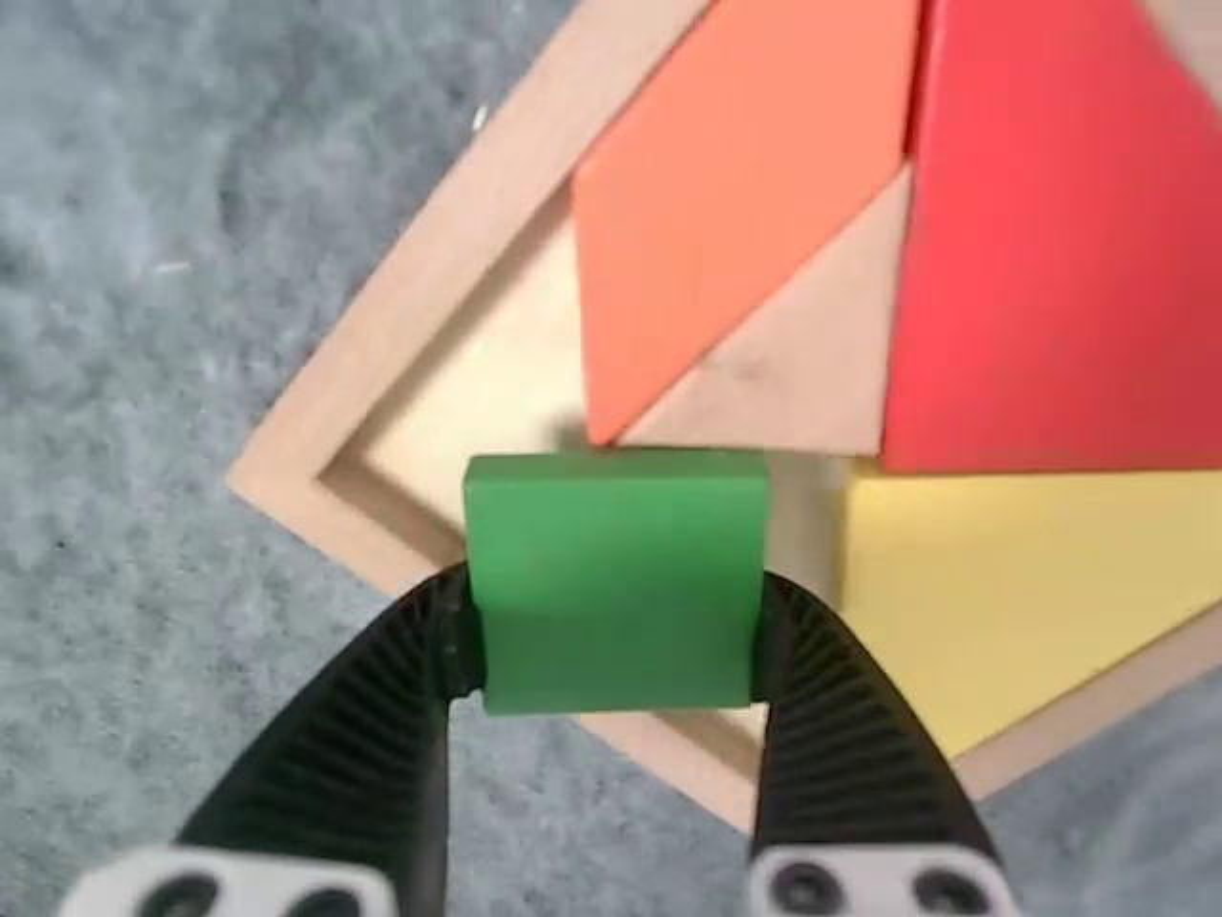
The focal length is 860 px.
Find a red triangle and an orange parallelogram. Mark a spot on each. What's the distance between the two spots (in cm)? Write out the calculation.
Red triangle: pixel (1060, 228), depth: about 9.6 cm
Orange parallelogram: pixel (736, 180), depth: about 9.5 cm
Gap across the image: about 3.6 cm
Depth gap = 9.6 - 9.5 = 0.1 cm
Distance = sqrt(gap across the image^2 + depth gap^2) = sqrt(3.6^2 + 0.1^2) = 3.6 cm
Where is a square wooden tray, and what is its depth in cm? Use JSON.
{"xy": [430, 287], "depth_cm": 10.5}
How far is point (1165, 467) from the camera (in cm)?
10.9
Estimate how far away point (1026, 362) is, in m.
0.103
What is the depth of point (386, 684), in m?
0.096
